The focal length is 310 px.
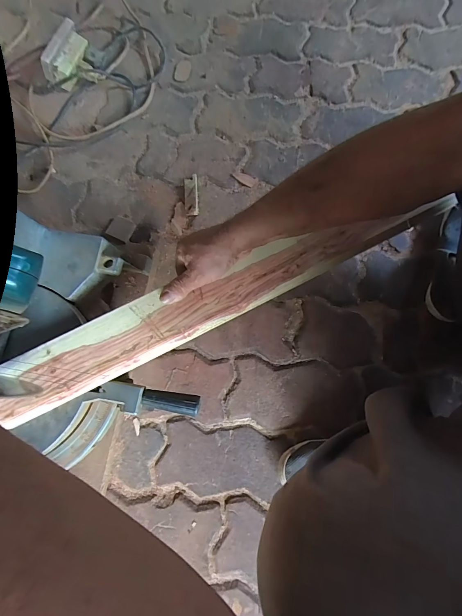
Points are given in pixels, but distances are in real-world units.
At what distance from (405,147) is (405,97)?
0.565 metres

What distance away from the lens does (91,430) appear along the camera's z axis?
447 millimetres

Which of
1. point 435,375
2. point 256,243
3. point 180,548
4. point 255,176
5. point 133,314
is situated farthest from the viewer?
point 255,176

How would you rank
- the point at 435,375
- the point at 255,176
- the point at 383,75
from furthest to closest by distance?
the point at 383,75, the point at 255,176, the point at 435,375

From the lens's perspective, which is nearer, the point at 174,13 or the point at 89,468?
the point at 89,468

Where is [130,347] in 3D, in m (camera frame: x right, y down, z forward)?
(-0.135, 0.053, 0.416)

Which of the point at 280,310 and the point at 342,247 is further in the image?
the point at 280,310

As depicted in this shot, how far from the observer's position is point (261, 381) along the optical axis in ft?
1.757

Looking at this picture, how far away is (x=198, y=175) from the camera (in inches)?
24.79

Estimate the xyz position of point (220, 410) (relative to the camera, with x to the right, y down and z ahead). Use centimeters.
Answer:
(-1.9, 17.5, 52.9)

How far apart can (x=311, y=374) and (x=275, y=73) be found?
25.58 inches

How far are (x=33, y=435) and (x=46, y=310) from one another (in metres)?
0.172

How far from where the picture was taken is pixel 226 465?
1.672 ft

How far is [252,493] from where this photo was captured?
0.499 m

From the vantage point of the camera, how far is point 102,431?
0.454 metres

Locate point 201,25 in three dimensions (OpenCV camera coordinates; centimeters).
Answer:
(-6.9, -65.3, 71.6)

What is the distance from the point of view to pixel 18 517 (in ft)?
0.386

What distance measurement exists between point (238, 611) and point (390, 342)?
482mm

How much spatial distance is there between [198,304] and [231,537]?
1.200ft

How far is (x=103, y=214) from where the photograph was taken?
61.8 cm

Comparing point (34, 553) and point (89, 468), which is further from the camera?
point (89, 468)

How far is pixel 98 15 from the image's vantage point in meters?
0.739

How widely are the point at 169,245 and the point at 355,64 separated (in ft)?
1.939
